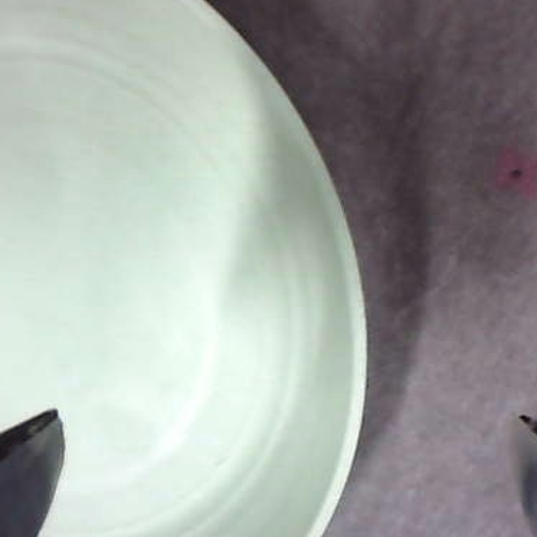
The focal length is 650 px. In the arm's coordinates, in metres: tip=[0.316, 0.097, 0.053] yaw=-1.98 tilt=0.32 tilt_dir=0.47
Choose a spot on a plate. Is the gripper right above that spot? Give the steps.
Plate: pixel (88, 223)
Where the gripper would land: (339, 372)
Offset right in the image: about -0.074 m
Offset up in the image: about 0.039 m
Image right, in the arm's axes = (cos(yaw), sin(yaw)) = (cos(-1.98), sin(-1.98)) = (-0.398, -0.917)
Image up, in the arm's axes = (-sin(yaw), cos(yaw)) = (0.917, -0.398)
Move = offset right * image right + offset up * image up = -0.074 * (-0.398, -0.917) + 0.039 * (0.917, -0.398) = (0.065, 0.052) m
Target = tip + move = (0.316, 0.097) + (0.065, 0.052) = (0.381, 0.149) m
Length of the move = sqrt(0.065^2 + 0.052^2) = 0.083 m
Lined up (within 0.02 m)? 0.083 >= 0.02, so no
